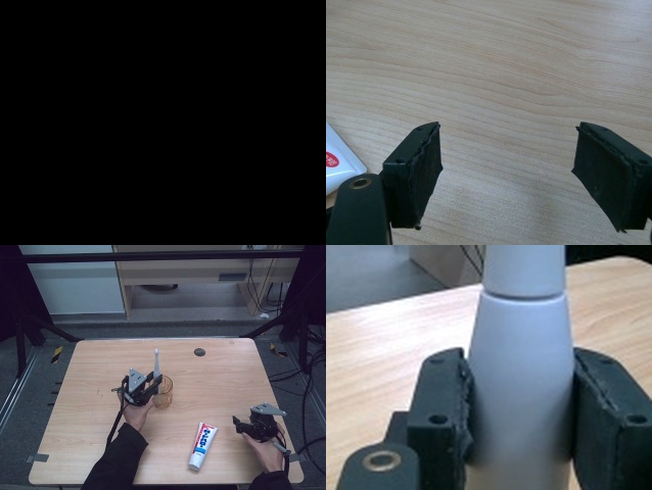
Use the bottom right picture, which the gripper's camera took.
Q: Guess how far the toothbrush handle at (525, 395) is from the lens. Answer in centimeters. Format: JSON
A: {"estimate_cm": 9.3}
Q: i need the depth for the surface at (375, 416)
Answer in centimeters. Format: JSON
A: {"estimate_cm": 29.6}
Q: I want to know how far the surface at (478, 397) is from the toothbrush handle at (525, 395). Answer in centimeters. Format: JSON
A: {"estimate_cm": 1.0}
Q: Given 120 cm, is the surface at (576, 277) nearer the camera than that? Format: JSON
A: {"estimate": true}
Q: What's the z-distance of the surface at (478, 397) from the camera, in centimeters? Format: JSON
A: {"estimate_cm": 9.6}
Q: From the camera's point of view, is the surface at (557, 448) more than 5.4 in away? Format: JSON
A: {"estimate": false}
